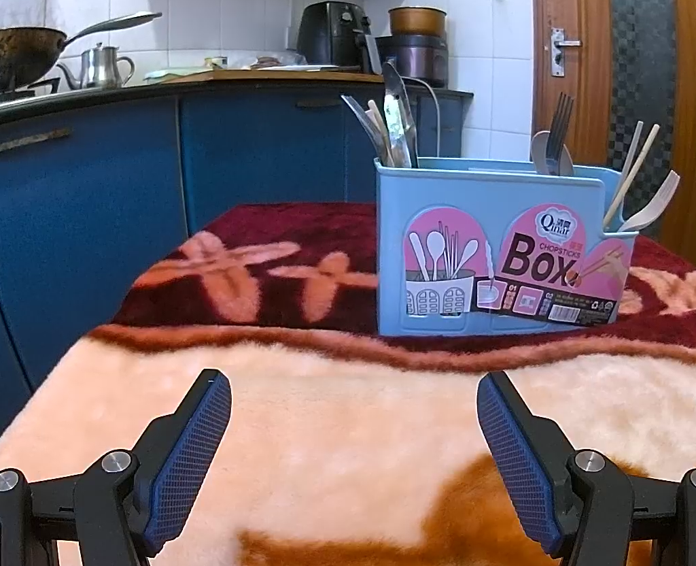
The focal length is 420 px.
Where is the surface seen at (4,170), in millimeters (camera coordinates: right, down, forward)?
(-497, -154, 438)

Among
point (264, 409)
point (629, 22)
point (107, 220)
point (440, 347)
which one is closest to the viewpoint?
point (264, 409)

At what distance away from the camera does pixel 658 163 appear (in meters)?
1.128

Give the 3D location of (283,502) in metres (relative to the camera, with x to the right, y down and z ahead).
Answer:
(-0.027, 0.089, 0.153)

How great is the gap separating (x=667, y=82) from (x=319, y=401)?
154.6cm

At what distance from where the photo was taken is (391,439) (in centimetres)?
18.5

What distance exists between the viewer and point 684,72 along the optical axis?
94.6 cm

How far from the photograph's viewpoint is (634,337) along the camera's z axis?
0.247 metres

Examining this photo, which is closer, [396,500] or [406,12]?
[396,500]

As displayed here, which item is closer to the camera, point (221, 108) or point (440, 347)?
point (440, 347)

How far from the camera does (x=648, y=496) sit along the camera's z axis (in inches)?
2.49

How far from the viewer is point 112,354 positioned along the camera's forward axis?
240 mm

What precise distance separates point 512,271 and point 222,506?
20.9 centimetres

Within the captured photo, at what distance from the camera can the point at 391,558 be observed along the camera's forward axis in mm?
128

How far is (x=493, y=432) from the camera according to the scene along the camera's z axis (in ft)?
0.338

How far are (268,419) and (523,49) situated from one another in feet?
5.317

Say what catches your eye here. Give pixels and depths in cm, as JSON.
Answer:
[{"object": "kettle", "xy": [102, 65], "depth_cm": 82.4}, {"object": "fork", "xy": [558, 133], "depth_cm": 22.2}, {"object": "box", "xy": [493, 252], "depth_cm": 24.5}, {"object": "blanket", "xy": [340, 433], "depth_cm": 18.9}, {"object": "wooden door", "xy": [639, 58], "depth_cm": 102.3}]

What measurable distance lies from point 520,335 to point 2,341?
0.694m
